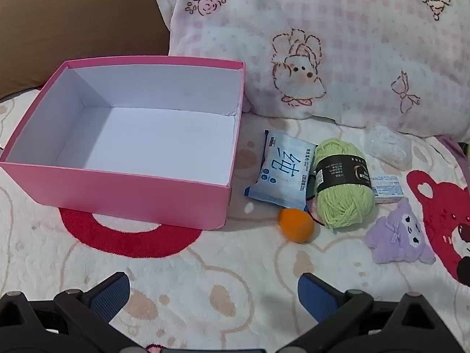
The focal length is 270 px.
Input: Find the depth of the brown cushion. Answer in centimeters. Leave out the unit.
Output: 35.5
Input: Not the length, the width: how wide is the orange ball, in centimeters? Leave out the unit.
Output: 4.4
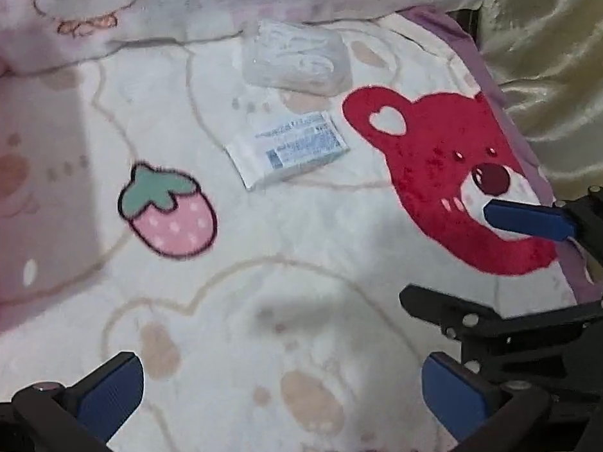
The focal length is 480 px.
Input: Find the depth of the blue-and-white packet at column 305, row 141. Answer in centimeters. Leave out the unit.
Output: 37.4
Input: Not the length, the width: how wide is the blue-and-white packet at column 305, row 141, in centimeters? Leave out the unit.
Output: 4.4
